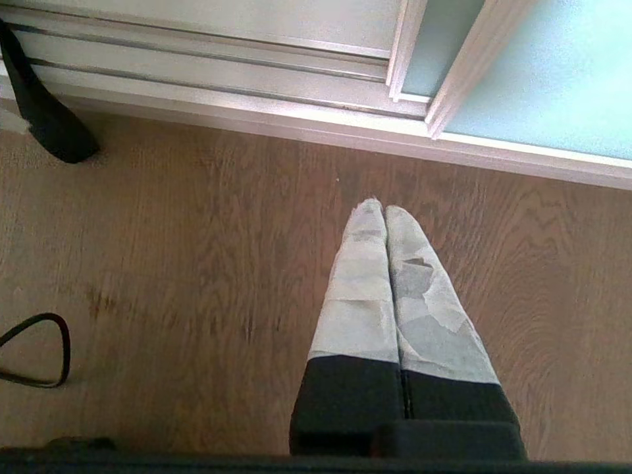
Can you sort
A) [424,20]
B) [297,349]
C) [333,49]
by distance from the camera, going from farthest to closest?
[297,349]
[333,49]
[424,20]

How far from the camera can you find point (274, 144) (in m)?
0.597

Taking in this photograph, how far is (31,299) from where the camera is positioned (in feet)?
1.991

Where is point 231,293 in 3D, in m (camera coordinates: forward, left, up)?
(0.592, 0.115, -0.078)

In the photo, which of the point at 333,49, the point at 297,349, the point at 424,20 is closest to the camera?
the point at 424,20

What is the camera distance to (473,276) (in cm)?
57.5

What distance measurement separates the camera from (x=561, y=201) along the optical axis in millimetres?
572

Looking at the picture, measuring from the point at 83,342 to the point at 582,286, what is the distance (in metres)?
0.700

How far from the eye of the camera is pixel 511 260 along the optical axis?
573mm

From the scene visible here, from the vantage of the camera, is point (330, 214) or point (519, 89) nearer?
point (519, 89)

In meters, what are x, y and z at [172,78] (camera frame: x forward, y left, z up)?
(0.539, 0.178, 0.198)

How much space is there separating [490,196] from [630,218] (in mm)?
205

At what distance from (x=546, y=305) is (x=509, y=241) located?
103mm

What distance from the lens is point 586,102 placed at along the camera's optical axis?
351mm

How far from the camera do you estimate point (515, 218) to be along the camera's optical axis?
575 mm

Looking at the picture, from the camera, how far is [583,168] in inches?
20.89

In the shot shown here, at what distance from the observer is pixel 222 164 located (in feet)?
1.969

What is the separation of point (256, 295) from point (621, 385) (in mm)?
528

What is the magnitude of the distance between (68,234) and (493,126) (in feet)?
1.879

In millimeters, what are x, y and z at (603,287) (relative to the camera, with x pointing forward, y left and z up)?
(566, -407, -71)

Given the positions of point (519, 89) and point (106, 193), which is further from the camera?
point (106, 193)

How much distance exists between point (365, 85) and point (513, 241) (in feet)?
0.968
